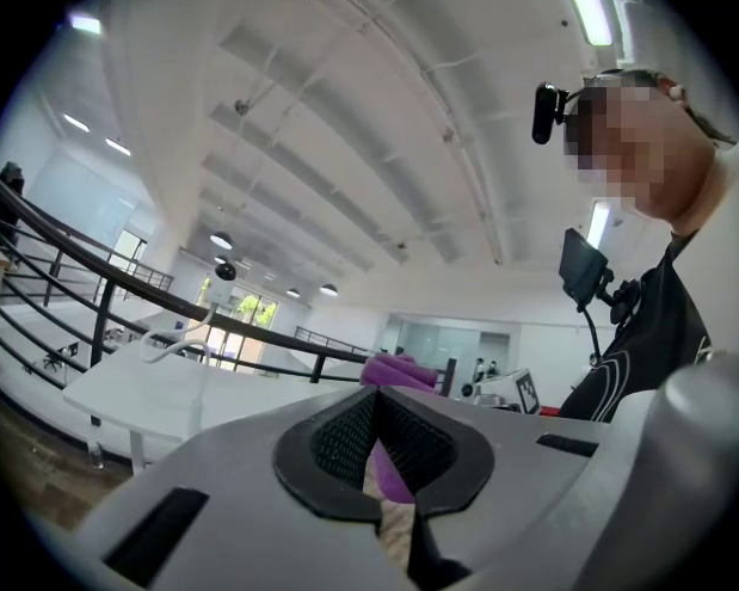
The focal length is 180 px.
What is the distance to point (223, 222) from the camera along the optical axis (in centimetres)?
542.0

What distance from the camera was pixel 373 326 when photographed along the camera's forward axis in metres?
6.11

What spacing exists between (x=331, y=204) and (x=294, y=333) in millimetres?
7161

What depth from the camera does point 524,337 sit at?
288.8 centimetres

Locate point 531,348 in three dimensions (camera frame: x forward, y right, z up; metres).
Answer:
(2.705, 3.179, -1.028)

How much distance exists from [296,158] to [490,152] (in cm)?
350.2

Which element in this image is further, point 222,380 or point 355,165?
point 355,165

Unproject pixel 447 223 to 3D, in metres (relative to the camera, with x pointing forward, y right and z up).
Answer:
(3.569, 1.671, 1.566)

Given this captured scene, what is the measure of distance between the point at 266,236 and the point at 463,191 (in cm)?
628.5

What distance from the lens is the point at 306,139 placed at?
260.2 cm

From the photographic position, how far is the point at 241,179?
3.73 m

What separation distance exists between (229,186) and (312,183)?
8.811ft

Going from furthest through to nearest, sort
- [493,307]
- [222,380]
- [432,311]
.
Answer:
[432,311] → [493,307] → [222,380]

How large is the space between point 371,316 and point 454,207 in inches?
171.78

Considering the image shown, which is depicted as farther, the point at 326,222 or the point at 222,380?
the point at 326,222

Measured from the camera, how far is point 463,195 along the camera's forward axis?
8.996 ft

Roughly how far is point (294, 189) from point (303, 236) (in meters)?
1.94

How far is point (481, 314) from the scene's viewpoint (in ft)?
12.29

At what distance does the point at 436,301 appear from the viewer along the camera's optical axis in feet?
15.56

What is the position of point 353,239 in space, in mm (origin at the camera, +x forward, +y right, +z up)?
(5521, -491, 1768)

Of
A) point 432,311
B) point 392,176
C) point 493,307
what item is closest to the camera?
point 392,176

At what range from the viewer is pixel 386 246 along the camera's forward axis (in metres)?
5.18

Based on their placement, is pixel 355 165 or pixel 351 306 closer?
pixel 355 165
